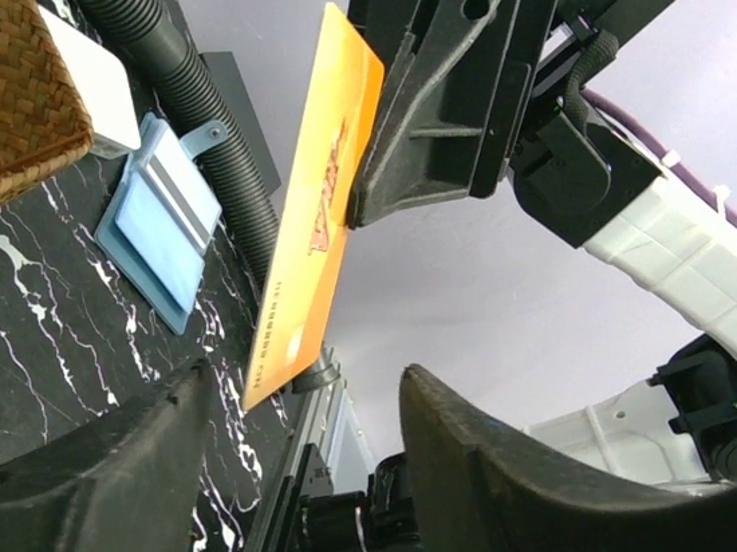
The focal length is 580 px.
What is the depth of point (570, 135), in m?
0.275
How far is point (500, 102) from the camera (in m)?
0.211
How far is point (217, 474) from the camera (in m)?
0.438
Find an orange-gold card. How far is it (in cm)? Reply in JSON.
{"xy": [347, 79], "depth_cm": 13.3}
